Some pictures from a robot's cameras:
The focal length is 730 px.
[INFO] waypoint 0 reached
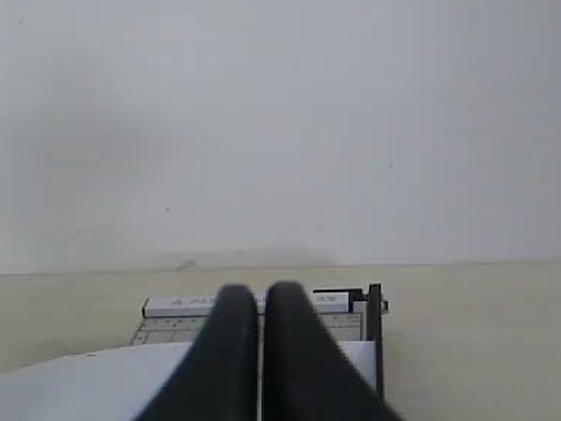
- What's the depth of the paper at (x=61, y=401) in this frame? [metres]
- 0.489 meters.
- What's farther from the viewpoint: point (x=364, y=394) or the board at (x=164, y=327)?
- The board at (x=164, y=327).
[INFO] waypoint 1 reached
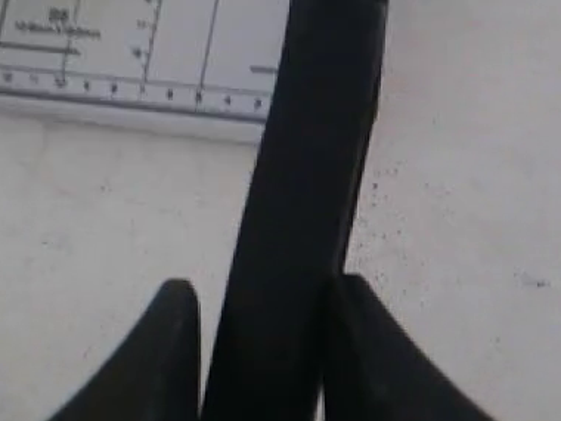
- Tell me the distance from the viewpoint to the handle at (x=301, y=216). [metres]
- 0.111 meters.
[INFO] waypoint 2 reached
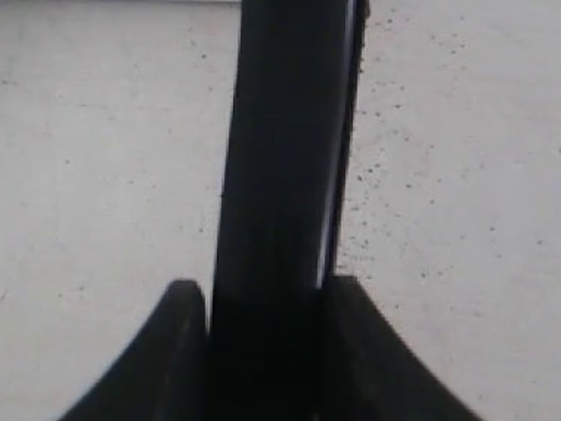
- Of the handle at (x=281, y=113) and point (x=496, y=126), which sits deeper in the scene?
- Point (x=496, y=126).
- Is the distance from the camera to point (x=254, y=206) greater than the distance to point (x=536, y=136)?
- No.
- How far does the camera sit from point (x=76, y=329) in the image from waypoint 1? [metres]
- 0.271 meters.
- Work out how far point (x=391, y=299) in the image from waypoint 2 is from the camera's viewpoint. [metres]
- 0.186 meters.
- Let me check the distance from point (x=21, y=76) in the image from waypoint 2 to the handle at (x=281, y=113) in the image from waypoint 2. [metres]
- 0.126 meters.
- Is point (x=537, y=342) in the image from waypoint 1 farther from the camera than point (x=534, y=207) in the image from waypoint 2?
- Yes.
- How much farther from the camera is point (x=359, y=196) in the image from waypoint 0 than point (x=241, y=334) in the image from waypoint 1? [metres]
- 0.575 meters.
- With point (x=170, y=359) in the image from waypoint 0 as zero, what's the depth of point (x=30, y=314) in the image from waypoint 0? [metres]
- 0.173 meters.
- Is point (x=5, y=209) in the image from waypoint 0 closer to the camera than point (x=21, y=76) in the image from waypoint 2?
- No.
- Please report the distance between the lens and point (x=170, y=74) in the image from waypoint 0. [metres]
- 0.658 meters.
